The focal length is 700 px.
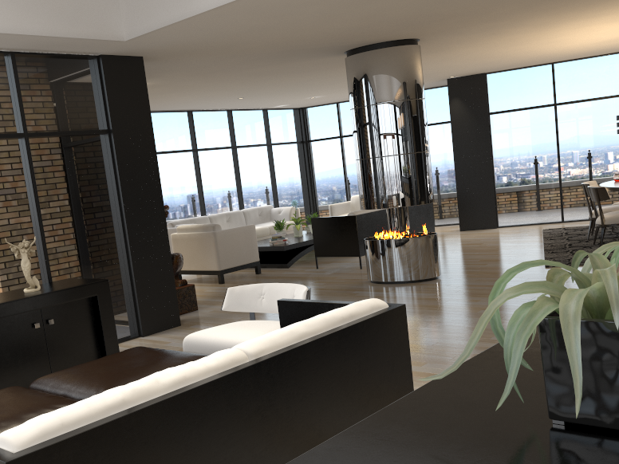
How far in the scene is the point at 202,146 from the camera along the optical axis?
42.3ft

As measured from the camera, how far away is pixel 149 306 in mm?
6944

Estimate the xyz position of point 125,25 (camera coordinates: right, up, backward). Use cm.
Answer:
(-160, 179, -615)

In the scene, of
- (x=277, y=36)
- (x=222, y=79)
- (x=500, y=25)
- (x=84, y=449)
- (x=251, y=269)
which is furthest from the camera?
(x=251, y=269)

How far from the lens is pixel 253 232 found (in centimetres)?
1033

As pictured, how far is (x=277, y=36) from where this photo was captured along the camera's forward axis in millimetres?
6859

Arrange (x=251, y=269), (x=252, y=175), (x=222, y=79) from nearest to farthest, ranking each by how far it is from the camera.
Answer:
(x=222, y=79) < (x=251, y=269) < (x=252, y=175)

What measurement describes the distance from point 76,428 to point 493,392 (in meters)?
1.46

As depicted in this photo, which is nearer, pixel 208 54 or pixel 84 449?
pixel 84 449

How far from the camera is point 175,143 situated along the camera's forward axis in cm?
1243

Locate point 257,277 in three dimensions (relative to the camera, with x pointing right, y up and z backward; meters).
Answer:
(-0.76, -0.65, -10.15)

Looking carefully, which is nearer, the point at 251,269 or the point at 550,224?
the point at 251,269

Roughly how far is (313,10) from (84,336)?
10.8 ft

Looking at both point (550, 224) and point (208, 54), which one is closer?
point (208, 54)

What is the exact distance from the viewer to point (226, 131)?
13386 mm

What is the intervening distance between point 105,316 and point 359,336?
328 cm

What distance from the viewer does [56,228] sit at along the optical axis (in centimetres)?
631

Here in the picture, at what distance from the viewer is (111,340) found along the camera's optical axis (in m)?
5.80

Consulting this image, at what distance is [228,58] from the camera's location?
7.76 m

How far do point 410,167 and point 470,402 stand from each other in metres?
7.14

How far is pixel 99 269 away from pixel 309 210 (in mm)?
8723

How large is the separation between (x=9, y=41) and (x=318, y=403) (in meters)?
4.32

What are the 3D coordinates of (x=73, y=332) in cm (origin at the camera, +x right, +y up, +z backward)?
(-192, -82, -563)
